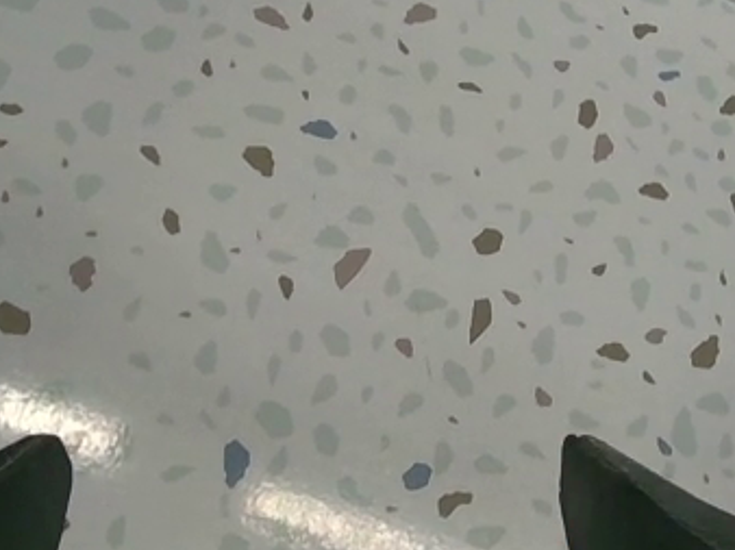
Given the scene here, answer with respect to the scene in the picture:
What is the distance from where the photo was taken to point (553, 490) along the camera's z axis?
427 millimetres

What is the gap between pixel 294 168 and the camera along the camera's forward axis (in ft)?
1.480

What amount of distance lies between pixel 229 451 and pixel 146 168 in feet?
0.488

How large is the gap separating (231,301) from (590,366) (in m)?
0.194

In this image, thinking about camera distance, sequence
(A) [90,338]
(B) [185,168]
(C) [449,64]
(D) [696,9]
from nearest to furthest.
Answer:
(A) [90,338]
(B) [185,168]
(C) [449,64]
(D) [696,9]

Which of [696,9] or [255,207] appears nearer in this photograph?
[255,207]

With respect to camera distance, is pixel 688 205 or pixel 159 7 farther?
pixel 688 205

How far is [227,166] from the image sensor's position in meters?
0.442

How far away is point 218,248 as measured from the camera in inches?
16.75

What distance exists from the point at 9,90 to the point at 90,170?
0.192ft

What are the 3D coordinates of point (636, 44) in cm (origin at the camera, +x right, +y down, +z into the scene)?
(16.9, -14.5, 54.1)

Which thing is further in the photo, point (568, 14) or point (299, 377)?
point (568, 14)

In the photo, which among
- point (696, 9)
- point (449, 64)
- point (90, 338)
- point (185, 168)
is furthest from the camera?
point (696, 9)

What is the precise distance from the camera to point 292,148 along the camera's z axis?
455 millimetres

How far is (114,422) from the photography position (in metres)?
0.384

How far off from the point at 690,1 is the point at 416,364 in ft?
1.058

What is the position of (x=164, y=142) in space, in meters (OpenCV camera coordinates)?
(-0.105, -0.068, 0.437)

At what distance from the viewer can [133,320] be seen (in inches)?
15.85

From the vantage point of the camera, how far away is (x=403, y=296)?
44.2 centimetres

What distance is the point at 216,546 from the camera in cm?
37.7

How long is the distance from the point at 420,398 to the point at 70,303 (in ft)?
0.578

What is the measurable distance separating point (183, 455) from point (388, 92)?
230 mm

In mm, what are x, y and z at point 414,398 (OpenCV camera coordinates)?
(23, 62, 425)
